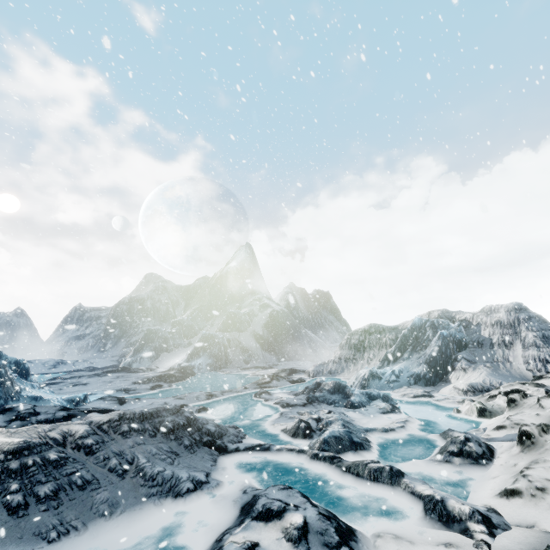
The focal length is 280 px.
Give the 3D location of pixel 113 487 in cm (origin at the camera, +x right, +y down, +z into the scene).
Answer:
(-386, 507, 655)

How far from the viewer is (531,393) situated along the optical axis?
11594 mm

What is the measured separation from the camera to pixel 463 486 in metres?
6.68

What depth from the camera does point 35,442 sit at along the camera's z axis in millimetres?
6914

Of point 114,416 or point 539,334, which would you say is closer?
point 114,416

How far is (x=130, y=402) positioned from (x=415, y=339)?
22.1m

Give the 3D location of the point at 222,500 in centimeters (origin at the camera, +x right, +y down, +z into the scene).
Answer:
(-122, 520, 634)

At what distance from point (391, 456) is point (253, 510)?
5.61m

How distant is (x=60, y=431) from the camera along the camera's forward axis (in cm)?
796

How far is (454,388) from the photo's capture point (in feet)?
54.3

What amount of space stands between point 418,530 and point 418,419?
8.00 meters

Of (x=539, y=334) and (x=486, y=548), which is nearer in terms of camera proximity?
(x=486, y=548)

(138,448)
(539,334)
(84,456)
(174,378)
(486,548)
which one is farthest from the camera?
(174,378)

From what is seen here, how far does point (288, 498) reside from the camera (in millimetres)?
5734

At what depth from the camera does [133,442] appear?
8195 millimetres

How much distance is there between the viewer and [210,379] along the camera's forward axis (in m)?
33.3

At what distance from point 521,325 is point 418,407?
11283mm

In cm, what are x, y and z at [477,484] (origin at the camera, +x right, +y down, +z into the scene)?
(484, 501, 658)

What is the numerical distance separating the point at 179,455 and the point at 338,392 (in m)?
9.94

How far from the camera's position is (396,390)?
59.1 feet

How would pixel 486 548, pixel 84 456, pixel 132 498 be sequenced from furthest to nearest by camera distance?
1. pixel 84 456
2. pixel 132 498
3. pixel 486 548

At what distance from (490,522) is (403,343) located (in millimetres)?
20441

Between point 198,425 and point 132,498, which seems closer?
point 132,498
